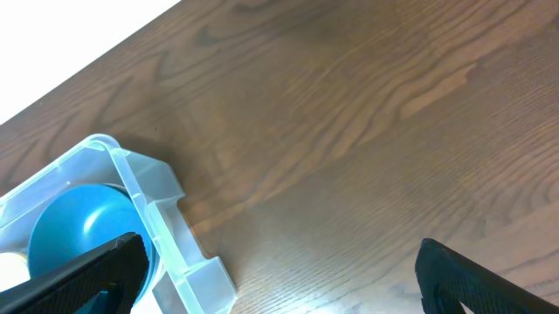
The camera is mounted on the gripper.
Along the camera's viewing axis, point (491, 90) is 368 mm out.
Along the camera's viewing axis, point (202, 258) is 416 mm out.
Along the camera's viewing axis, point (529, 105) is 358 mm out.
Along the camera's viewing axis, the container seen at (153, 221) is 307 mm out.
Along the camera's viewing axis, the blue bowl seen at (74, 231) is 383 mm out.
Along the camera's viewing axis, point (213, 215) is 424 mm out.
In this image, the depth of point (407, 156) is roughly 380 mm.
